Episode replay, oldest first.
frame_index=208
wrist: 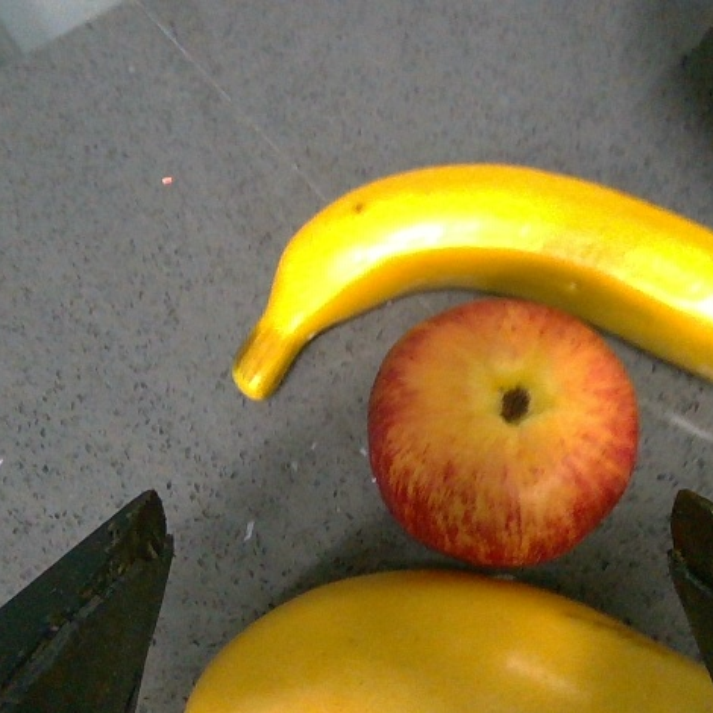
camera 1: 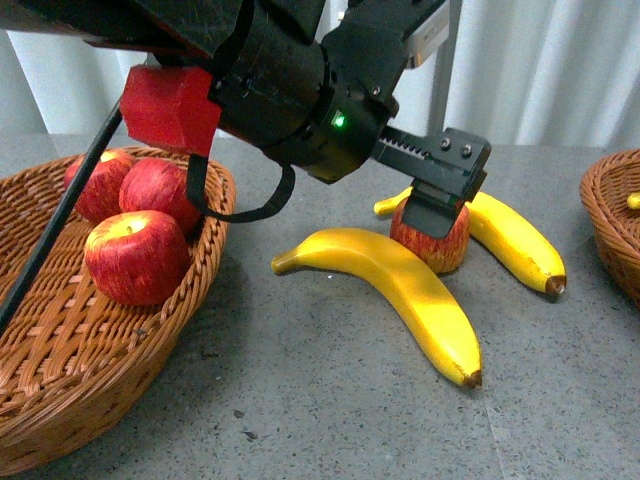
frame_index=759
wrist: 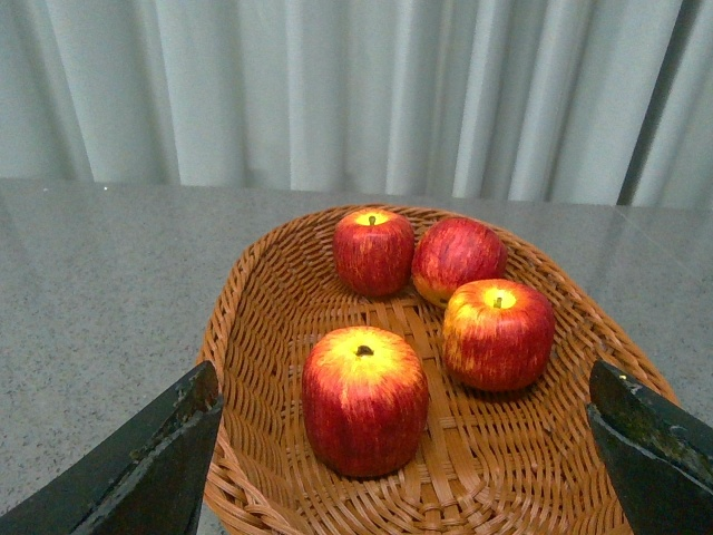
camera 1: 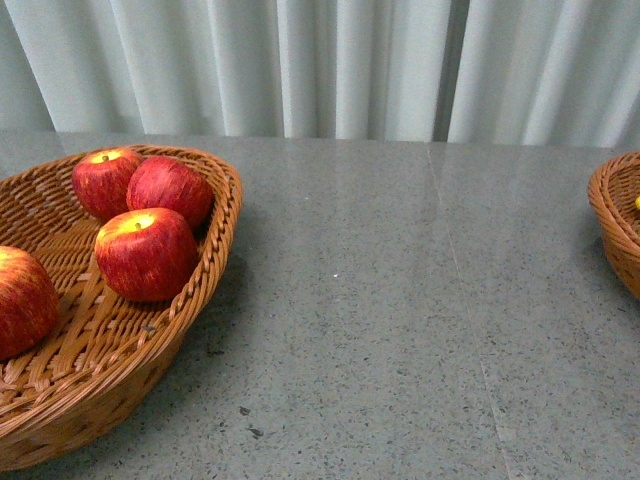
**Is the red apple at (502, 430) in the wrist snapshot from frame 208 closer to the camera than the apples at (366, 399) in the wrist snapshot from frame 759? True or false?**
True

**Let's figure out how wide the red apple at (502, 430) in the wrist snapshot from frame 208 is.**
Approx. 6.1 centimetres

